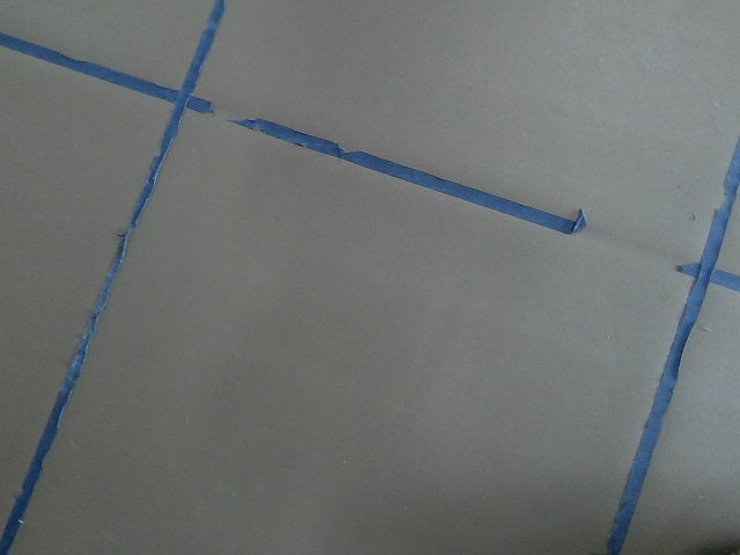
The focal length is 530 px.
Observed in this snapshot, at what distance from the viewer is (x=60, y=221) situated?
1.322ft

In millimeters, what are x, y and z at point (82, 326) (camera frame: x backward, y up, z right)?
(-394, -38, -213)

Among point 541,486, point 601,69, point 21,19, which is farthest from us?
point 21,19

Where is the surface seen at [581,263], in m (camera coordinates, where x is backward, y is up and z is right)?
(-0.372, 0.009, 0.146)

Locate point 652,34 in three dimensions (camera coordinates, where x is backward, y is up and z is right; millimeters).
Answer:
(-383, 174, 202)

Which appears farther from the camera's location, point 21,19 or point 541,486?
point 21,19

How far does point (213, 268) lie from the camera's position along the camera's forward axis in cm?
39.1

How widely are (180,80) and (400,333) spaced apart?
25.3 centimetres

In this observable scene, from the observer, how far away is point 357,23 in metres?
0.401

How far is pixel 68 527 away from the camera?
1.249 feet

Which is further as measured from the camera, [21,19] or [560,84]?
[21,19]

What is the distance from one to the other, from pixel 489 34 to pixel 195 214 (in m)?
0.254

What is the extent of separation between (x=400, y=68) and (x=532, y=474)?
0.302 meters

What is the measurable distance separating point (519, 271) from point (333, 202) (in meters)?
0.141

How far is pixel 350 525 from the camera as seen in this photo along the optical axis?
0.367m

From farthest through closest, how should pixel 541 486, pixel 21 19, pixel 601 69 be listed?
pixel 21 19 > pixel 601 69 > pixel 541 486

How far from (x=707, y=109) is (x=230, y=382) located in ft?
1.276

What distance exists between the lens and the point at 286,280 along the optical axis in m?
0.386

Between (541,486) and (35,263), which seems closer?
(541,486)

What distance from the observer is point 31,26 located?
1.380 ft

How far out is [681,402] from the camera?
35.9cm

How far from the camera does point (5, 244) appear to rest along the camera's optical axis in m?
0.405

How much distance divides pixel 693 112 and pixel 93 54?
448 millimetres
